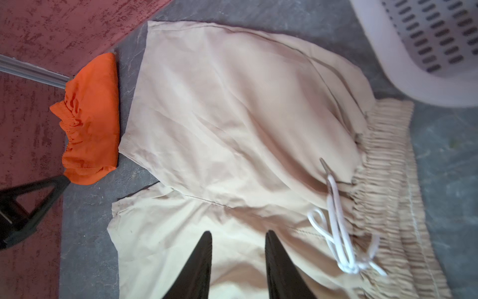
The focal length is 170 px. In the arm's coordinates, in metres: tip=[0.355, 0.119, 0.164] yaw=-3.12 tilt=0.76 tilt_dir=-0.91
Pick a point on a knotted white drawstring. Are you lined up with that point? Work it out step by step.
Knotted white drawstring: at (336, 215)
Spot straight below the gripper: (286, 200)
Offset right in the image ≈ 0.052 m
Offset up in the image ≈ -0.006 m
Image right, in the arm's axes = (cos(yaw), sin(yaw)) = (cos(-3.12), sin(-3.12)) = (-1.000, -0.022)
Image up, in the arm's axes = (-sin(yaw), cos(yaw)) = (0.022, -1.000)
Move = offset right × image right + offset up × image up = 0.052 × (-1.000, -0.022) + (-0.006) × (0.022, -1.000) = (-0.052, 0.005) m
New position = tip + move = (0.355, 0.119) + (-0.052, 0.005) = (0.303, 0.124) m
Length of the move = √((-0.052)² + 0.005²) = 0.052 m
Lined up (within 0.02 m)? 0.052 ≥ 0.02, so no
